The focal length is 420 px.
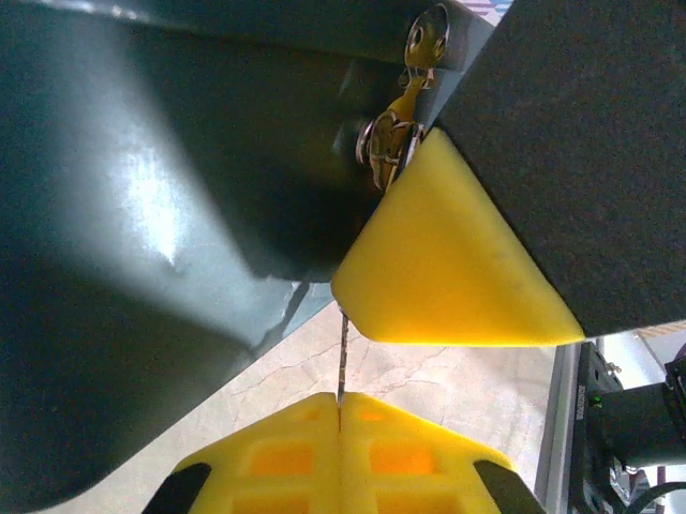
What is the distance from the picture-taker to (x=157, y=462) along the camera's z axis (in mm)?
141

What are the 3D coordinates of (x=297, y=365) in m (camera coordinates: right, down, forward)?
(-0.018, 0.050, 0.196)

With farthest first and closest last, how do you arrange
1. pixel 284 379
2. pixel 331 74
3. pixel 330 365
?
1. pixel 330 365
2. pixel 284 379
3. pixel 331 74

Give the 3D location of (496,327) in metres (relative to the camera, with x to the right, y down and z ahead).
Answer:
(0.023, 0.010, 0.060)

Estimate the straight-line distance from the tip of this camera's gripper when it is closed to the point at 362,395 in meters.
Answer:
0.009

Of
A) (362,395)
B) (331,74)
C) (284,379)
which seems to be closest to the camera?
(331,74)

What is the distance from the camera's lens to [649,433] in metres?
0.329

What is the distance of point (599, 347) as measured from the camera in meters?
0.484

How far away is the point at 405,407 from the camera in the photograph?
0.232 metres

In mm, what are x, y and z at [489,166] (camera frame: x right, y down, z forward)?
(20, -12, 54)

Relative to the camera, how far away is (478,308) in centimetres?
6.1

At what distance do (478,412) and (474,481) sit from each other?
239mm

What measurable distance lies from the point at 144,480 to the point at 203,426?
0.085 ft

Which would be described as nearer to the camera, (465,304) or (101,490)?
(465,304)

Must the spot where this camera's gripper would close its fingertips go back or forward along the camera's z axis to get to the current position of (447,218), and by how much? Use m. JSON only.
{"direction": "back", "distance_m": 0.034}

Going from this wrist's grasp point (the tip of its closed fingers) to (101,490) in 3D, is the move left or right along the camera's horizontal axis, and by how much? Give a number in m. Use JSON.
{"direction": "left", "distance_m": 0.073}

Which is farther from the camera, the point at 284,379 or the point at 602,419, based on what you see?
the point at 602,419

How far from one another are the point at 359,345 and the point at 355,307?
157mm

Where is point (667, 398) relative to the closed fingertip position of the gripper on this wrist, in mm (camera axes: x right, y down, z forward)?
(263, 77, 240)

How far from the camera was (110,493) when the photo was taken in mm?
129

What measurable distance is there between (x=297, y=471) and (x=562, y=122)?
0.221 feet

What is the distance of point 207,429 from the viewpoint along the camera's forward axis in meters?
0.157

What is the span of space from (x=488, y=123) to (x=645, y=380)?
665mm

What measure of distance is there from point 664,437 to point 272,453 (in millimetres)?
379

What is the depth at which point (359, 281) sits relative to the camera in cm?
7.3

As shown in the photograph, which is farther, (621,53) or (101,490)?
(101,490)

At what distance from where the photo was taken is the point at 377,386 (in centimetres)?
22.5
